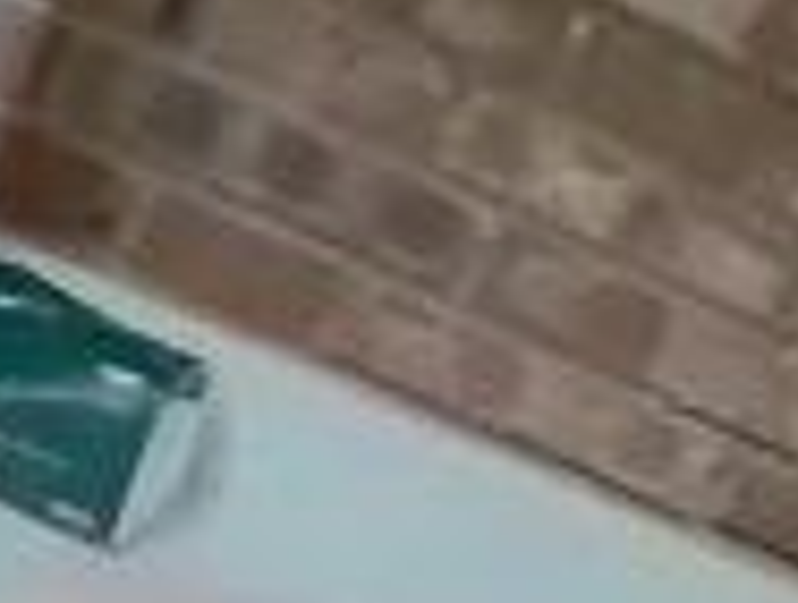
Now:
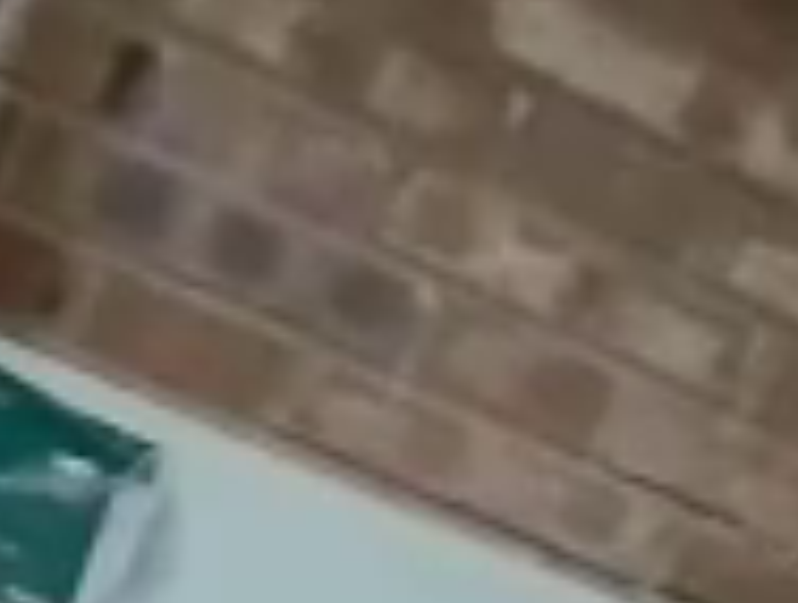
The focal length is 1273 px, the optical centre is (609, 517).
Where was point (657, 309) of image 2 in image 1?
[718, 237]
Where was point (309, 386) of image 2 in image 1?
[362, 311]
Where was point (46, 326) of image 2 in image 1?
[96, 247]
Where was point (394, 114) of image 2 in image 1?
[451, 33]
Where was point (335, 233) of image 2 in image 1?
[390, 154]
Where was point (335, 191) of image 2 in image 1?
[390, 111]
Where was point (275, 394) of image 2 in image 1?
[327, 319]
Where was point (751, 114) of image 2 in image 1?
out of view
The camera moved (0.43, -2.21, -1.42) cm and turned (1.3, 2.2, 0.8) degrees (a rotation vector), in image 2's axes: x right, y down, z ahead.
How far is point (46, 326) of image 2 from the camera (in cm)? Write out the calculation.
Same point in image 1: (96, 247)
Lens distortion: too large to triangulate
Estimated depth ≈ 66.5 cm
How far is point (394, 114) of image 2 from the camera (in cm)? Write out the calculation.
Same point in image 1: (451, 33)
Lens distortion: too large to triangulate
Estimated depth ≈ 65.4 cm
